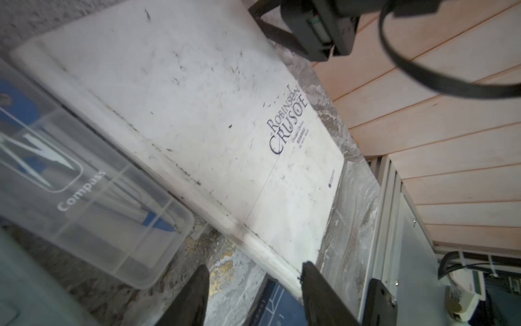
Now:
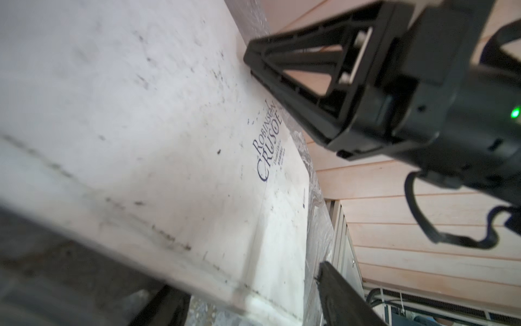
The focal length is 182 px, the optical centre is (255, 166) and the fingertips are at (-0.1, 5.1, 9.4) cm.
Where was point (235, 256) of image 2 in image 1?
[237, 201]
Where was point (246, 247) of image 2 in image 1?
[249, 199]
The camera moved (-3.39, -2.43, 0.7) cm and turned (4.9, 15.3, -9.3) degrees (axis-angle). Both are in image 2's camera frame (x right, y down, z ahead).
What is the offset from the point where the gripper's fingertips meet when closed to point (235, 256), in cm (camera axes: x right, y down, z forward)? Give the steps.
Match in image 1: (237, 201)
Lens distortion: small
Corrected for the turn = (237, 201) rotated by (-4.9, -15.3, 9.3) degrees = (177, 213)
Shift in x = 177 - 235 = -58 px
Pixels from centre = 177 - 255 = -78 px
Depth = (focal length * move right - pixels from centre * move ahead) / shift = (182 * (-3.39) - (-78) * 0.7) / (-58) = (-616.98 - (-54.6)) / (-58) = -562.38 / (-58) = 9.7 cm
Right of the camera: about -1.1 cm
Down from the camera: about 4.4 cm
From the fingertips = (right, down, depth) - fingertips = (-1.1, 4.4, 9.7) - (-0.1, 5.1, 9.4) = (-1.0, -0.7, 0.3) cm
Between the fingers? maybe
